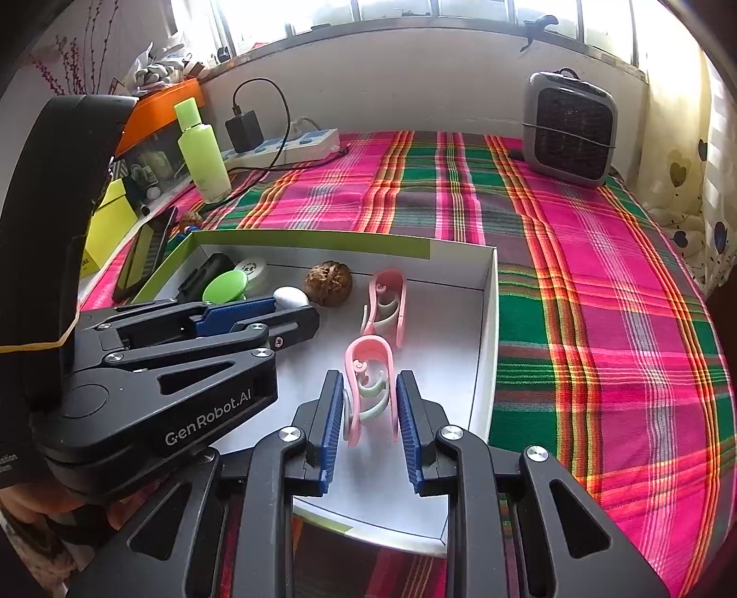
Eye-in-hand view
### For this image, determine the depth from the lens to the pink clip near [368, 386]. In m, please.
0.12 meters

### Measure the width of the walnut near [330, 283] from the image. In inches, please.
1 inch

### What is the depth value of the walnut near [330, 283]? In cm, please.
16 centimeters

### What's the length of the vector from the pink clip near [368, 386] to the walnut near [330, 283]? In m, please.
0.07 meters

